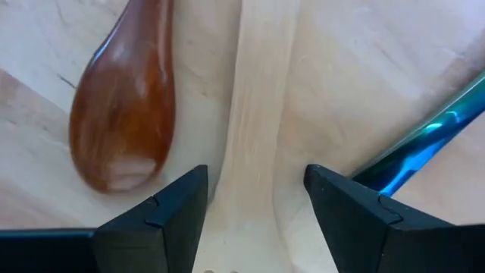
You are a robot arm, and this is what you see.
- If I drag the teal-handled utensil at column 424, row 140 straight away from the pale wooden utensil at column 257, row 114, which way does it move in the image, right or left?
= right
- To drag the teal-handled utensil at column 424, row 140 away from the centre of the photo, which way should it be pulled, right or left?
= right
